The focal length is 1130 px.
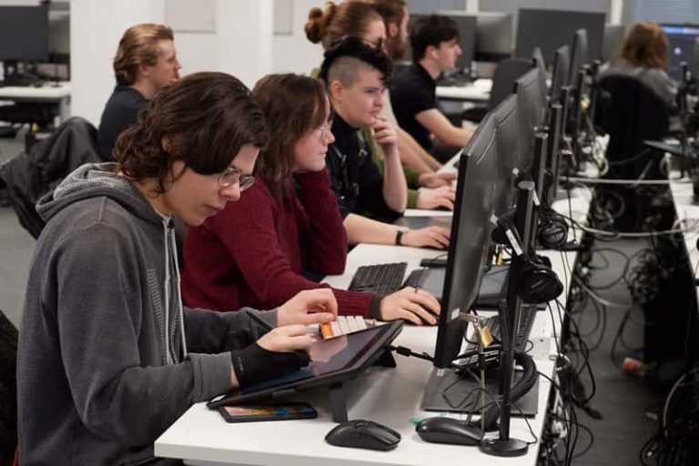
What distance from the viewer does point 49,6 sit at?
8266 mm

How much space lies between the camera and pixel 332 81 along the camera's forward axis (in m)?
3.26

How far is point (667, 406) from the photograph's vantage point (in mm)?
3445

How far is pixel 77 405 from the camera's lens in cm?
177

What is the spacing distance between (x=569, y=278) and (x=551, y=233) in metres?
0.88

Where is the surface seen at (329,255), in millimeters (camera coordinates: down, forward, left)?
(57, 2902, 50)

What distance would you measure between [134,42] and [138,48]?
78mm

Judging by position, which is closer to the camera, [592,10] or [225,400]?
[225,400]

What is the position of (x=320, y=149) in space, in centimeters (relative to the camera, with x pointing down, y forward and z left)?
(-20, 269, 7)

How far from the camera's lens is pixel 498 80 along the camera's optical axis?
618 cm

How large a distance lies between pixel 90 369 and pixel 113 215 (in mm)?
248

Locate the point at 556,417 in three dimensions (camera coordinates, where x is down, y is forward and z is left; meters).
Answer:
(0.49, 2.99, -0.55)

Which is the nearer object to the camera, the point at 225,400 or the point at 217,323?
the point at 225,400

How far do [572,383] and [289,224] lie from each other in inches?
50.3

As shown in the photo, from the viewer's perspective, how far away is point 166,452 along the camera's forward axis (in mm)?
1758

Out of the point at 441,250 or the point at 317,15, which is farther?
the point at 317,15

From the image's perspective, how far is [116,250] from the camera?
1.76m

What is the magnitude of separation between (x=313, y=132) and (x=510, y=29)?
5.82 m

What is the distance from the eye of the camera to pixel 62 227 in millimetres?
1773

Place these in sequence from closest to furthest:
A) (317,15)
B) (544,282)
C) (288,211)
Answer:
1. (544,282)
2. (288,211)
3. (317,15)

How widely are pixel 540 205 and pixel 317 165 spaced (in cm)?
67

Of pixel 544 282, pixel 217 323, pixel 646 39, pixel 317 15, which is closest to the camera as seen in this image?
pixel 544 282

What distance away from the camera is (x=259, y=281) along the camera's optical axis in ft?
8.03
